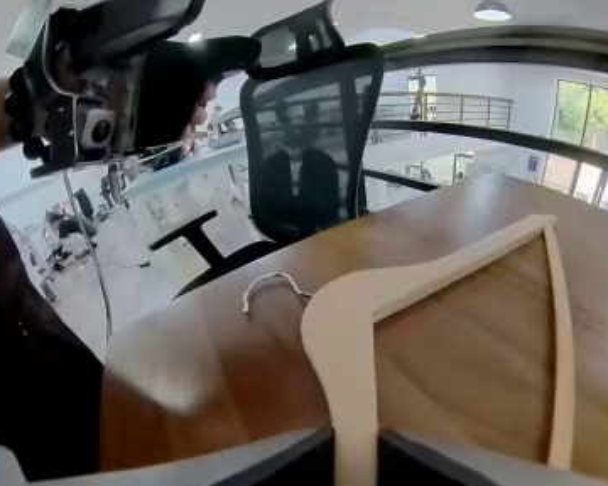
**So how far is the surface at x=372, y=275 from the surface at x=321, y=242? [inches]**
3.8in

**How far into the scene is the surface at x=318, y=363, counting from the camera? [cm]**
12.3cm

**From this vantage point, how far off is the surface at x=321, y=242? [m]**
0.254m

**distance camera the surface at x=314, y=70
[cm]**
64.9cm

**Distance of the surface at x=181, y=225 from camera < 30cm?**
no

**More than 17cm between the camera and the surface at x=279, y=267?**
yes

